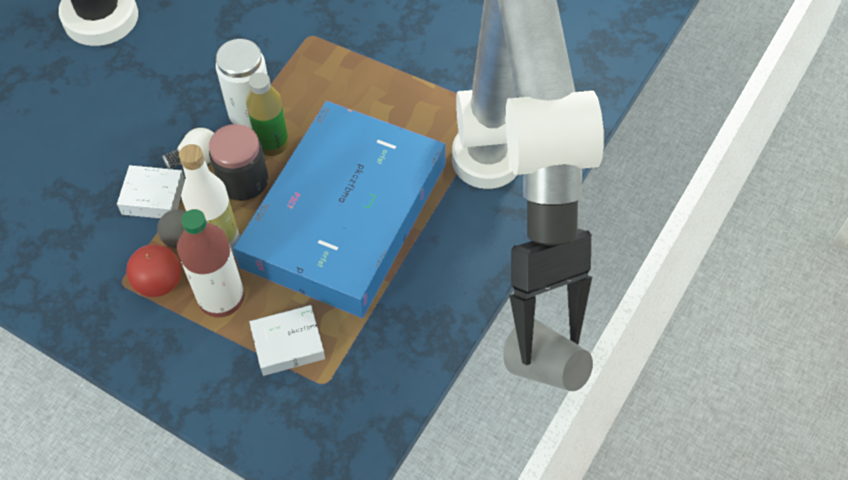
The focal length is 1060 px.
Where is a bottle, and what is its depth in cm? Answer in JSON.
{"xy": [209, 265], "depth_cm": 138.3}
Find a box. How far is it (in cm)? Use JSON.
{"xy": [287, 340], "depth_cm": 145.7}
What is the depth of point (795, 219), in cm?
241.7
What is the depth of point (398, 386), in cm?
145.1
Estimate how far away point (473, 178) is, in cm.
159.9
